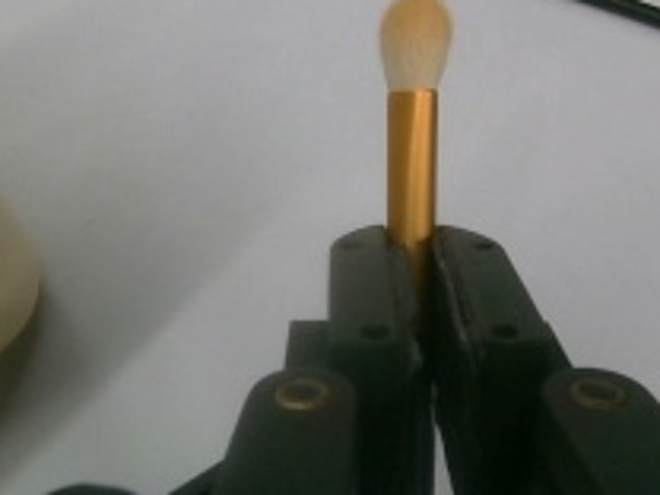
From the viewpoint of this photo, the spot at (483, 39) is 0.222 m away.
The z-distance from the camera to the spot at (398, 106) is 0.085 m.
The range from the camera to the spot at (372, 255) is 0.085 m.
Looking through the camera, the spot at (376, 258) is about 0.085 m away.
